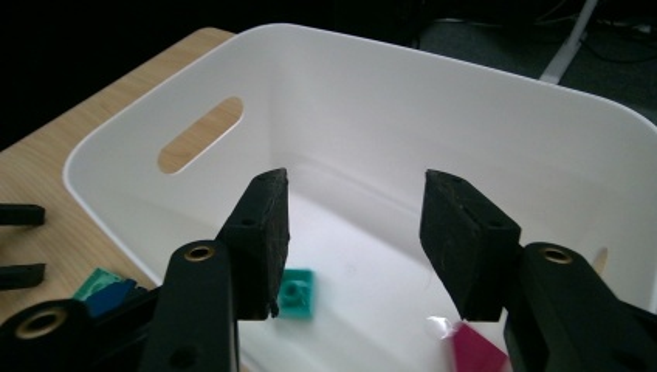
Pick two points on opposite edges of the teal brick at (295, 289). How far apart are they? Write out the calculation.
Actual size ≈ 3.7 cm
Opposite edges: (295, 268), (295, 318)
Apparent size = 318 - 268 = 50 px
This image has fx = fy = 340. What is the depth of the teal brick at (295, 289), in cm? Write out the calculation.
Distance from the camera = focal length * actual size / apparent size = 340 * 3.7 / 50 = 25.2 cm
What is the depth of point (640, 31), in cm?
151.4
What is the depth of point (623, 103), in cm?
125.6
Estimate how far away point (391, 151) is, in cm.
27.1
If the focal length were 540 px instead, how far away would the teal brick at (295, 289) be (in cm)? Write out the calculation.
Distance from the camera = focal length * actual size / apparent size = 540 * 3.7 / 50 = 40.0 cm
